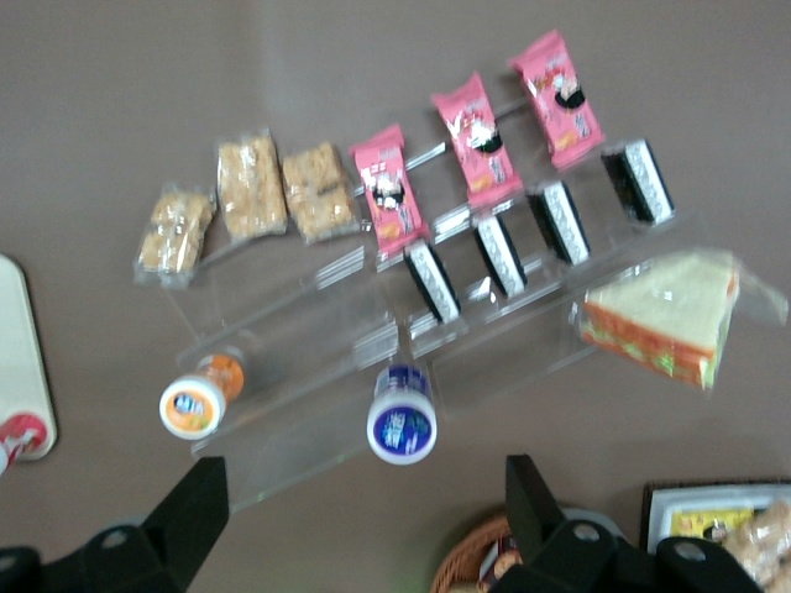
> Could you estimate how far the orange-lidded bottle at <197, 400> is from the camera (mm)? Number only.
430
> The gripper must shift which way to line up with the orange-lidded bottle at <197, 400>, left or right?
left
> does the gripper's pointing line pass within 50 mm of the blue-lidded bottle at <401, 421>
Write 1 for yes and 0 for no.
0
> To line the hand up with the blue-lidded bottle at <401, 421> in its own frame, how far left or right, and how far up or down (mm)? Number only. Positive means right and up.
[9, -71]
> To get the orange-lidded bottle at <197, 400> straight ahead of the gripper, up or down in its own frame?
down
